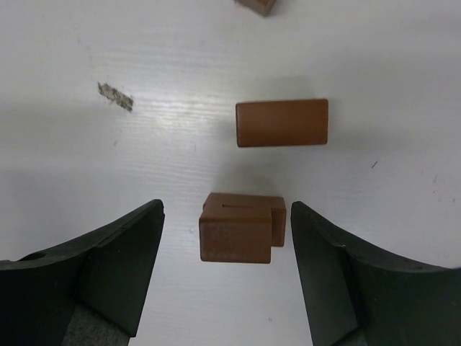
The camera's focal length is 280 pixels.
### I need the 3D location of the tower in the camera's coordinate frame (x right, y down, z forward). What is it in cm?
0.1, 3.8, 17.1

